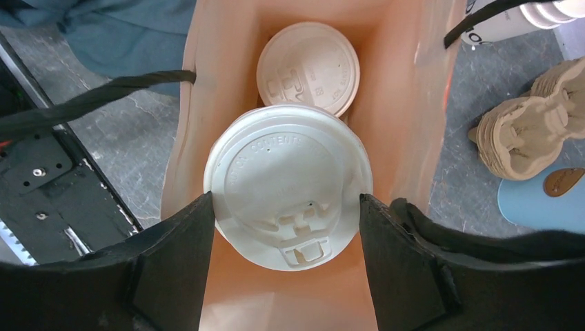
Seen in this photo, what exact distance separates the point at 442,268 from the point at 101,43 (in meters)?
0.408

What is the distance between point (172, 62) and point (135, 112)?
8.0 cm

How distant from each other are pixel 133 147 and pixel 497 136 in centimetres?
47.8

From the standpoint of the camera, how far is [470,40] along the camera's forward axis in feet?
1.462

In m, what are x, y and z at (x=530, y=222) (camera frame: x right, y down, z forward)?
(0.368, 0.086, 0.453)

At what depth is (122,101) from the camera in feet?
1.208

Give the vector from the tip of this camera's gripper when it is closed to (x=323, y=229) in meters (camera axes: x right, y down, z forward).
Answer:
(0.018, 0.016, 0.003)

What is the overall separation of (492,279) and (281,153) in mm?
102

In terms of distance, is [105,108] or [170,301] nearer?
[170,301]

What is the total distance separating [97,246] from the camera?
375 mm

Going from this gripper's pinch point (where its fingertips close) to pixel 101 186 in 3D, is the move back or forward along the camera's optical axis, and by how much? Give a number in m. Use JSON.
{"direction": "forward", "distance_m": 0.221}

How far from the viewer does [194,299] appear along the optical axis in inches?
4.41

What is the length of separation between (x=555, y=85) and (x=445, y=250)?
48.6 cm

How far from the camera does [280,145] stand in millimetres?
140

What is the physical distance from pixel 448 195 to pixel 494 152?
99 mm

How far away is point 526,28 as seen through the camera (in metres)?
0.367

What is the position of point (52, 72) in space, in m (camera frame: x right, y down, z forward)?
(-0.282, -0.112, 0.350)

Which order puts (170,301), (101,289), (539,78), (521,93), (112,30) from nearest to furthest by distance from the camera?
(101,289) < (170,301) < (112,30) < (539,78) < (521,93)

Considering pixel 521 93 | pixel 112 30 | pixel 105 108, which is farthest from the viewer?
pixel 521 93

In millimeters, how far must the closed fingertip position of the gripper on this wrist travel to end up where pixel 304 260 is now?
33

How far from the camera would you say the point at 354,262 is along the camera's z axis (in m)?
0.198

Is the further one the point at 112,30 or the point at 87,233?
the point at 87,233

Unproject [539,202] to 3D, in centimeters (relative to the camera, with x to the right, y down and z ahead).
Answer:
(35.9, 5.2, 42.6)

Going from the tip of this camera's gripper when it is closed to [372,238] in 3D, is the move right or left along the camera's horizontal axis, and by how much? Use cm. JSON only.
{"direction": "right", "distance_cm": 3.6}

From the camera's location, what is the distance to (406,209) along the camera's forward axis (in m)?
0.111

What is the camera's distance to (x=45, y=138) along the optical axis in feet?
1.137

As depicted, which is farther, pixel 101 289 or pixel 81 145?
pixel 81 145
